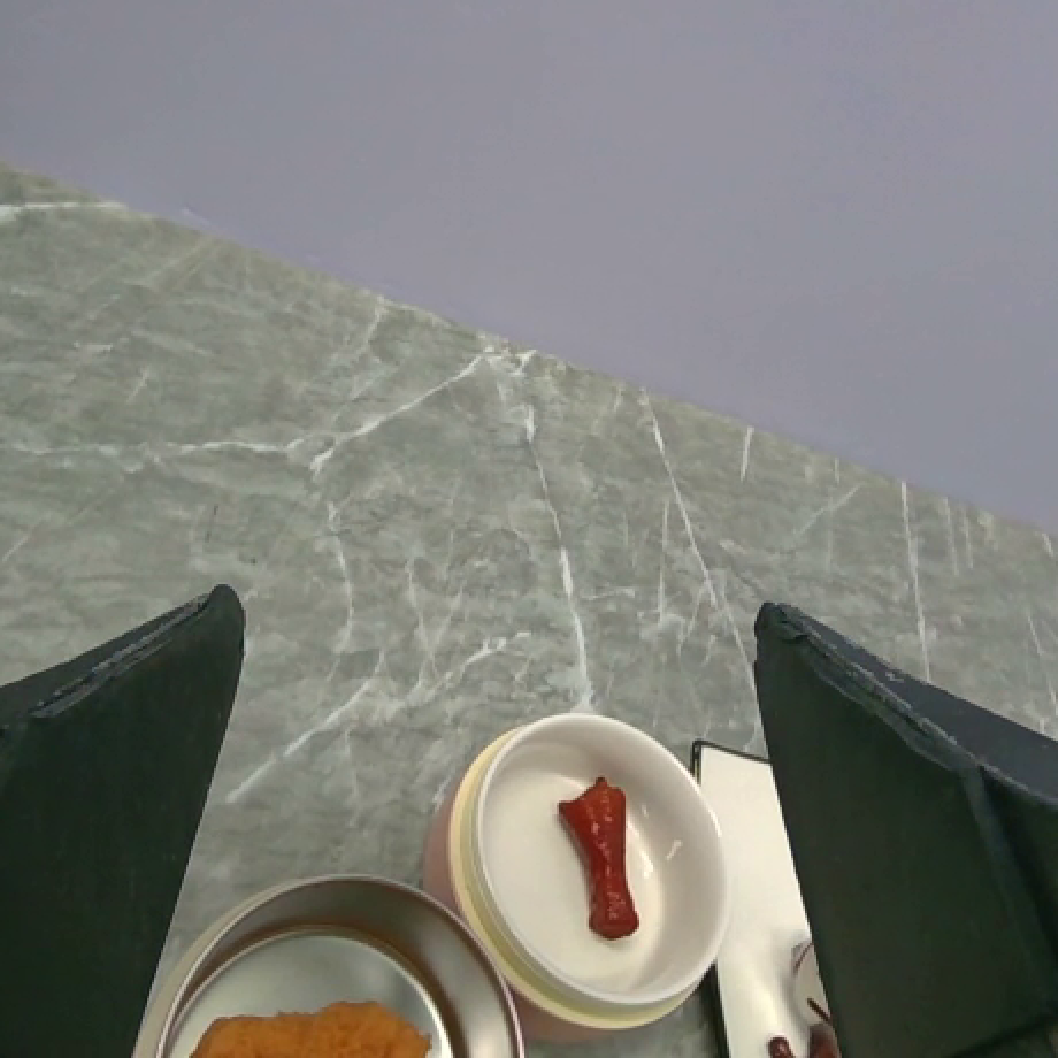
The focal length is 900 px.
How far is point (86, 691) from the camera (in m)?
0.100
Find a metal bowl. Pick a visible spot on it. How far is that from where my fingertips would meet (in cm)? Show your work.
Where the fingertips would meet: at (494, 619), depth ~ 14.9 cm
Metal bowl: at (307, 944), depth ~ 30.8 cm
Ahead = object depth - fingertip depth = 30.8 - 14.9 = 15.9 cm
Right of the fingertips ~ -7.1 cm
Down from the fingertips ~ 13.1 cm
Total distance = sqrt(ahead**2 + right**2 + down**2) = sqrt(15.9**2 + (-7.1)**2 + 13.1**2) = 21.8 cm
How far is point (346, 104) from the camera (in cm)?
49.2
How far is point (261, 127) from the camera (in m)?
0.499
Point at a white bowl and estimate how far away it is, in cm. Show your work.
Location: (525, 861)
Edge pixels: (572, 716), (626, 1010)
Span in the image = sqrt((626 - 572)**2 + (1010 - 716)**2) = 299 px
True span ~ 10.8 cm
Depth = focal length * true span / span in the image = 900 * 10.8 / 299 = 32.5 cm
